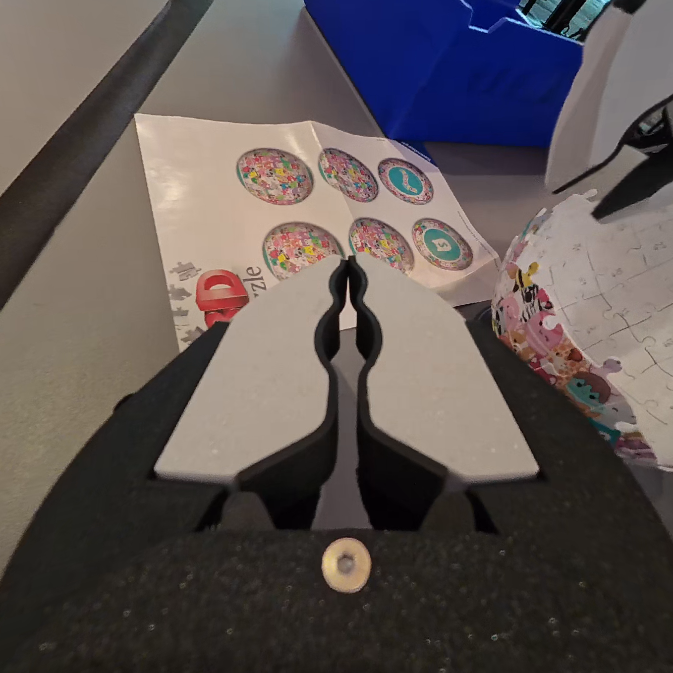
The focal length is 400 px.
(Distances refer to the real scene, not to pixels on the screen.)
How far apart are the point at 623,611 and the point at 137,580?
0.06m

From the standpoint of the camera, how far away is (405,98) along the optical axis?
25.9cm

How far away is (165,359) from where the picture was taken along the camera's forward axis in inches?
6.45

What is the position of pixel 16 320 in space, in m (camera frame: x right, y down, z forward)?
(-0.116, -0.008, 0.151)

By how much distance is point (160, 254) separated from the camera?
0.18m

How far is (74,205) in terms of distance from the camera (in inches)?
6.93

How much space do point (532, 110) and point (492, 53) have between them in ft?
0.34

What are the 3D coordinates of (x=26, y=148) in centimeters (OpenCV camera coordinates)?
(-14.1, -8.8, 17.9)

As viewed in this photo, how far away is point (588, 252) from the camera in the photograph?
0.22 meters

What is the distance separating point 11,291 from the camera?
6.06 inches

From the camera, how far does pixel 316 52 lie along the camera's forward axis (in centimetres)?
30.9

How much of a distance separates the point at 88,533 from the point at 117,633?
0.056ft

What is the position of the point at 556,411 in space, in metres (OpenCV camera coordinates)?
(0.041, 0.013, 0.074)

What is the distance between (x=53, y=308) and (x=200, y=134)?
12.8 centimetres

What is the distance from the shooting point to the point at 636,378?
22.2cm

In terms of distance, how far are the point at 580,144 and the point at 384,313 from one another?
3.53 inches

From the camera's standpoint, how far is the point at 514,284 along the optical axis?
171 mm
